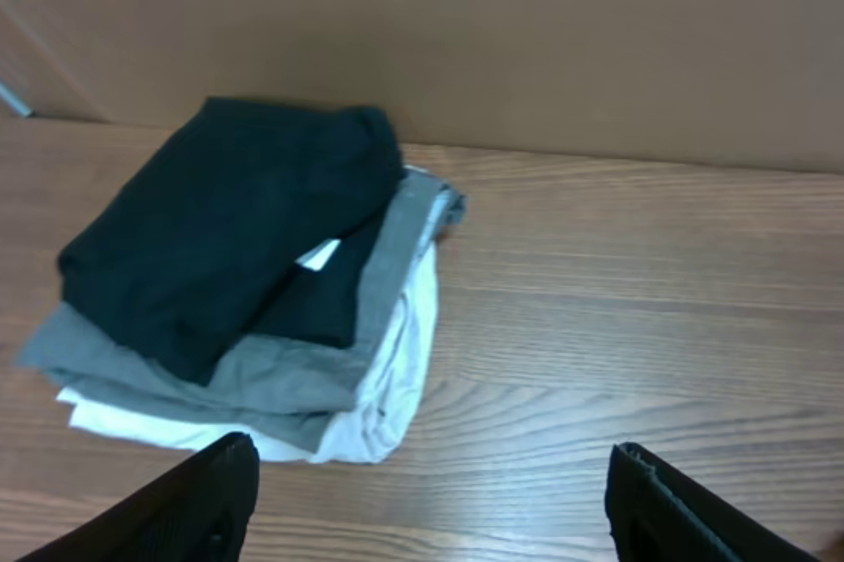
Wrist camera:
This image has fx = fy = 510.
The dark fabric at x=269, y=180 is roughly 0.18 m across.
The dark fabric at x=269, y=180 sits 0.36 m from the camera.
